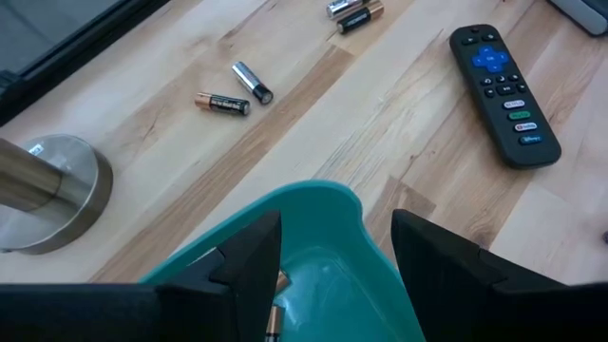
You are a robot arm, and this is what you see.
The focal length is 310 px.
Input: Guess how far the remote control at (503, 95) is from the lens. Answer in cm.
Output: Around 23.8 cm.
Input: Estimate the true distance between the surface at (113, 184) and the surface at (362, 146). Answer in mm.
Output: 209 mm or so.
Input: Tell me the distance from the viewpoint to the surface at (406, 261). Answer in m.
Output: Estimated at 0.089 m.
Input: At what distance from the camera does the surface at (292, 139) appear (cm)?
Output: I'd say 26.0 cm.
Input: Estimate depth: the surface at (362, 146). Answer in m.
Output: Depth: 0.252 m.
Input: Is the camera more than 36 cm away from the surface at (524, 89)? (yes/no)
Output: no
